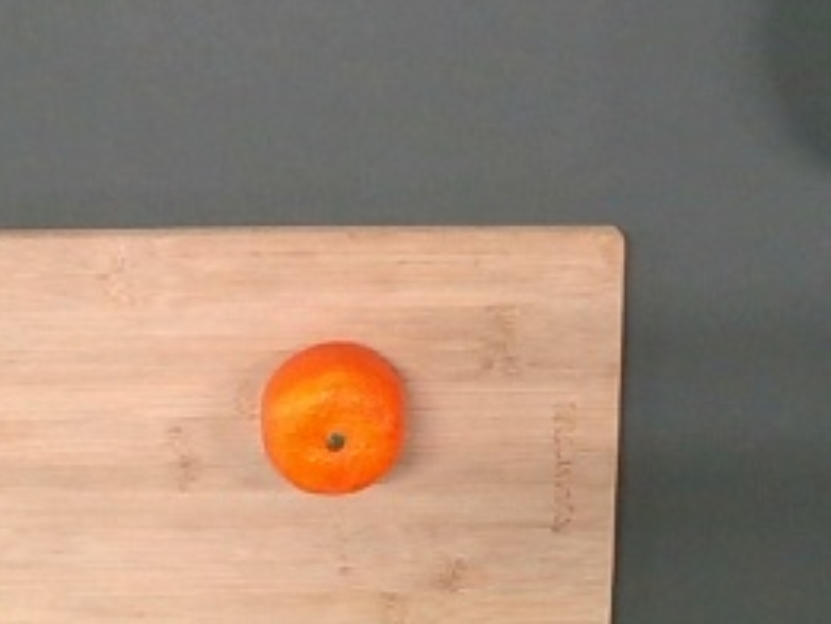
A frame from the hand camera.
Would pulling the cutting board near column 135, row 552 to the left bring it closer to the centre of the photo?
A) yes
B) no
B)

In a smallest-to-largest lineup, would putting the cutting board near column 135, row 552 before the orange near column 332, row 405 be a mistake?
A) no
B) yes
B)

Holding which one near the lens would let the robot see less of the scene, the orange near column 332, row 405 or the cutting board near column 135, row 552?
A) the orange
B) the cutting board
B)

